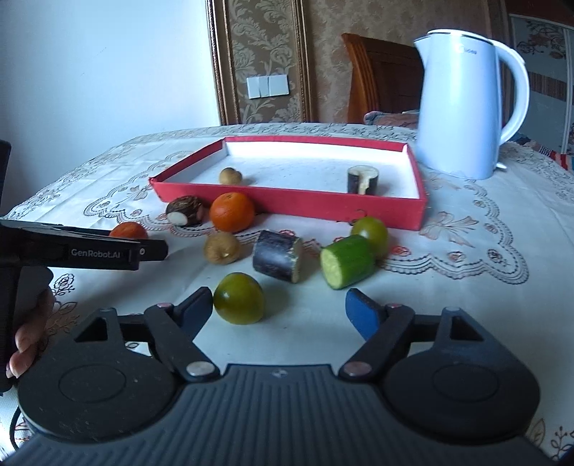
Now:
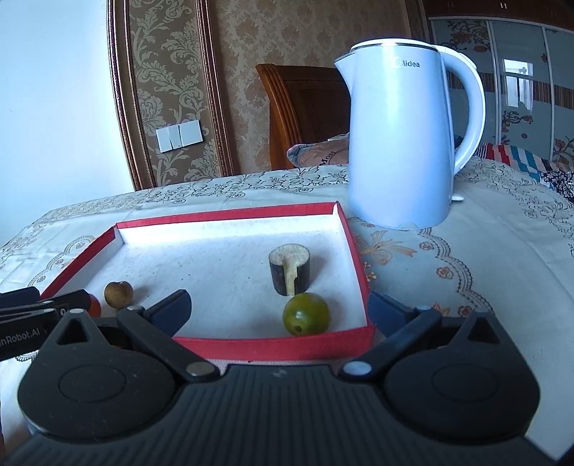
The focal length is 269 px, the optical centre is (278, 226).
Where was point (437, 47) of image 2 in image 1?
[493, 42]
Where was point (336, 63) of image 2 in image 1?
[415, 43]
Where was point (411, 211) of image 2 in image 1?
[461, 162]
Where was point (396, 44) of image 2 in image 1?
[461, 35]
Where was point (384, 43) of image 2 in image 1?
[452, 33]
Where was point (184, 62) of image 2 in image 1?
[277, 22]
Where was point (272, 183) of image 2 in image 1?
[354, 131]
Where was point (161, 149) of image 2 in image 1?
[250, 95]
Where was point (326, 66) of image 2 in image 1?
[406, 44]
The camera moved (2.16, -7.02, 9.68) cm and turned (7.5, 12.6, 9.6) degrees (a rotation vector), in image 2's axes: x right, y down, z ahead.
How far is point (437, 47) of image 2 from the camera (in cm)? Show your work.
Same point in image 1: (493, 42)
Lens distortion: too large to triangulate
Estimated depth ~ 23.0 cm
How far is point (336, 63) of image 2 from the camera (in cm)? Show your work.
Same point in image 1: (415, 43)
Lens distortion: too large to triangulate
Estimated depth ~ 29.3 cm
